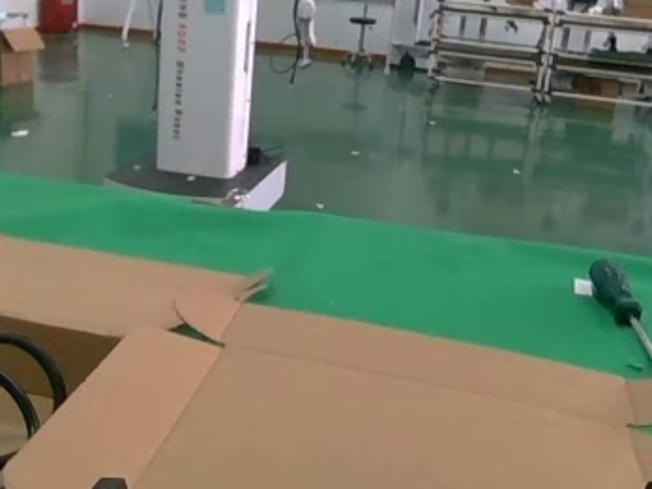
Is the lid near column 383, row 473 more than 0.2 meters from where the picture was taken?
yes

How far does the point at column 85, row 4 lie from the point of view of this shot? Use m.
6.969 meters

Tell me how far it is between the lid near column 383, row 473 and the point at column 205, row 396. Use m.
0.112 meters

I wonder if the point at column 579, row 349 is further away from the camera than the point at column 255, row 266.
no

What distance is the point at column 527, row 390 from the camera at? Use m.
0.475 meters

